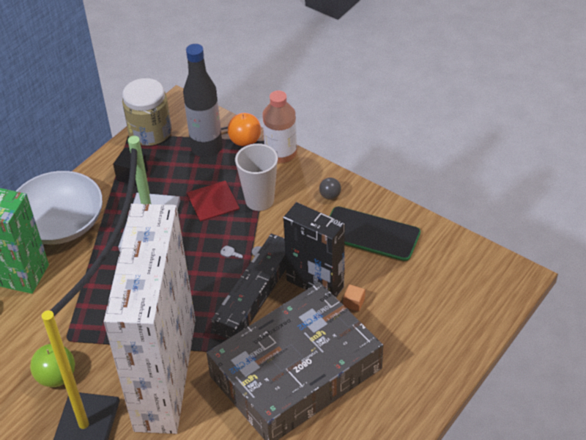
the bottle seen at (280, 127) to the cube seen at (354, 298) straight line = 0.36 meters.
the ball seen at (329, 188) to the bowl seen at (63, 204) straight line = 0.48 meters.
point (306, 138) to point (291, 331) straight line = 1.65 meters.
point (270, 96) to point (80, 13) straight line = 0.53 meters.
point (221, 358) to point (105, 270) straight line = 0.32 meters.
